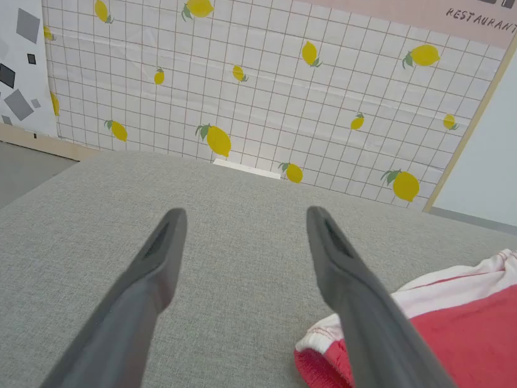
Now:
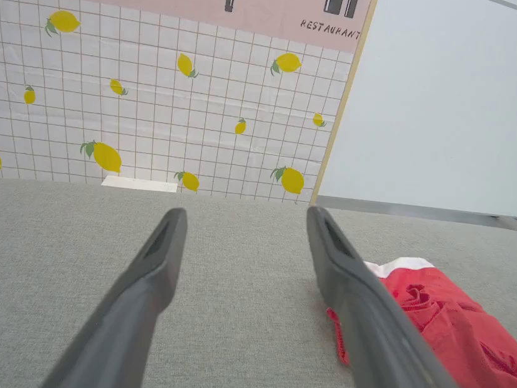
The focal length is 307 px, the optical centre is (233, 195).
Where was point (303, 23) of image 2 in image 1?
[450, 12]
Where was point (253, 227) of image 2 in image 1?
[395, 232]
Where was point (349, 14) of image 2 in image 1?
[507, 4]
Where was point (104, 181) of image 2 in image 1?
[212, 163]
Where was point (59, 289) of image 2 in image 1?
[219, 263]
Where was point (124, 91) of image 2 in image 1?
[244, 77]
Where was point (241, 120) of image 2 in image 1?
[359, 115]
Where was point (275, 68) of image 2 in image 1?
[408, 61]
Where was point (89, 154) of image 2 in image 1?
[203, 136]
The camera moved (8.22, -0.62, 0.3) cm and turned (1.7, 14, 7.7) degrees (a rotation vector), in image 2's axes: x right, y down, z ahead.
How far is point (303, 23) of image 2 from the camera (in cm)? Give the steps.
In image 1: (450, 12)
Lens distortion: too large to triangulate
Depth by eye ≈ 82.2 cm
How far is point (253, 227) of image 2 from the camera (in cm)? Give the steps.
In image 1: (395, 232)
Lens distortion: small
With the camera's turn undone = (395, 232) rotated by (-1.7, -14, -7.7) degrees = (313, 222)
Disparity in x = 313 - 253 = 60 px
Pixels from centre = 313 - 233 = 80 px
Depth = (focal length × move right - pixels from centre × move ahead) / disparity = (307 × 8.22 - 80 × 0.3) / 60 = (2523.54 - 24) / 60 = 2499.54 / 60 = 41.7 cm
